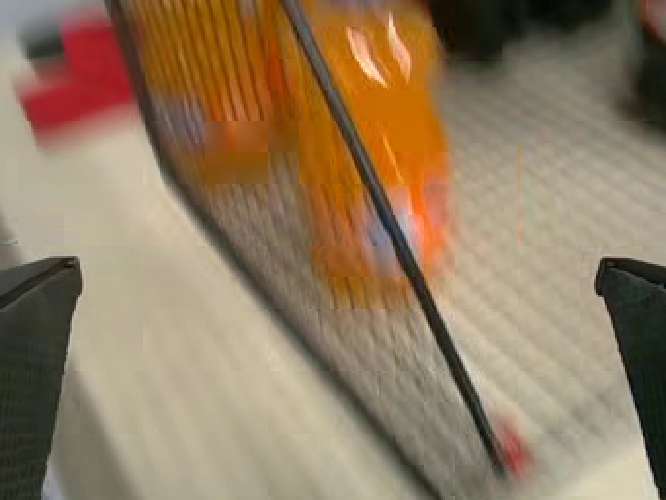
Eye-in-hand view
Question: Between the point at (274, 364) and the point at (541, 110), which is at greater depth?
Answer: The point at (541, 110)

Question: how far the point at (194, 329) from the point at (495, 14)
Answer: 0.238 meters

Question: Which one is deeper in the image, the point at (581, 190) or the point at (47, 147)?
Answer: The point at (47, 147)

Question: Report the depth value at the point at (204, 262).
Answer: 0.376 meters

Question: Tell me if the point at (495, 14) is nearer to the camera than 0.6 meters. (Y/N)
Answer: Y

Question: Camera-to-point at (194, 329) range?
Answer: 0.348 meters

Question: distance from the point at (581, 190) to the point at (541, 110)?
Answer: 0.070 meters

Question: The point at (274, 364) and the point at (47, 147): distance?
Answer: 0.230 meters

